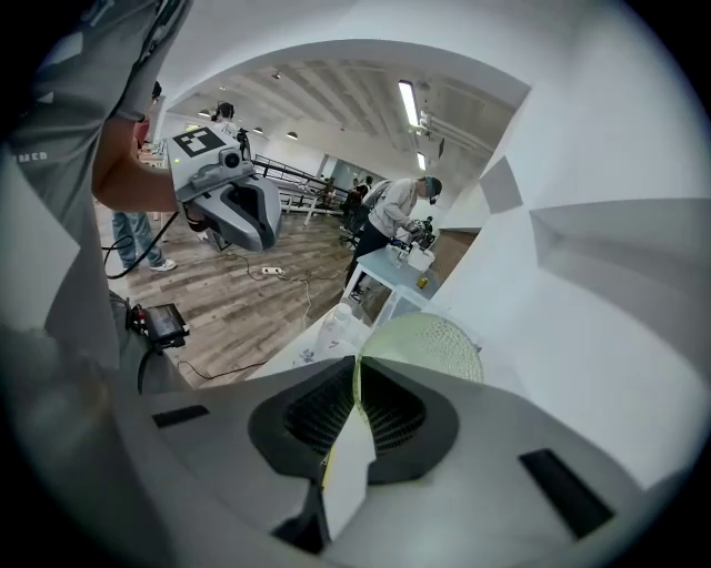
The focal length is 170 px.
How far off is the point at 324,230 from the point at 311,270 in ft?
7.096

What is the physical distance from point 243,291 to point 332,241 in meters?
2.486

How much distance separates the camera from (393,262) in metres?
1.650

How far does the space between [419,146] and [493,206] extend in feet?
12.166

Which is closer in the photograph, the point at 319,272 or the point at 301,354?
the point at 301,354

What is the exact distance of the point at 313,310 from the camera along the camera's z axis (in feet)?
5.570

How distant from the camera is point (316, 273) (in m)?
2.298

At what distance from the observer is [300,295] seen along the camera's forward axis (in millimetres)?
1778

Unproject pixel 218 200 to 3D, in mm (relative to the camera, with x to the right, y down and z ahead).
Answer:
(-142, -82, 135)

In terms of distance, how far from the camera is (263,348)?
1.104 meters

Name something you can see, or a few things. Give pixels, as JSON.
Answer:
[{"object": "dotted cup", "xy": [432, 343]}]

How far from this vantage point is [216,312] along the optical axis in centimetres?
112.5

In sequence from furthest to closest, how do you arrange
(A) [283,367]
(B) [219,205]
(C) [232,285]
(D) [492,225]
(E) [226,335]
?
1. (C) [232,285]
2. (E) [226,335]
3. (D) [492,225]
4. (A) [283,367]
5. (B) [219,205]

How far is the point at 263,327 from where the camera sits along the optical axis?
1.250 meters

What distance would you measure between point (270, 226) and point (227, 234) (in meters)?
0.045

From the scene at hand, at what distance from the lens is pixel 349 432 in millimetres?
311

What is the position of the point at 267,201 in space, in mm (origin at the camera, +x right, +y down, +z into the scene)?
(-95, -83, 156)

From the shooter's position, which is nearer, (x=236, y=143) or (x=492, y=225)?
(x=236, y=143)
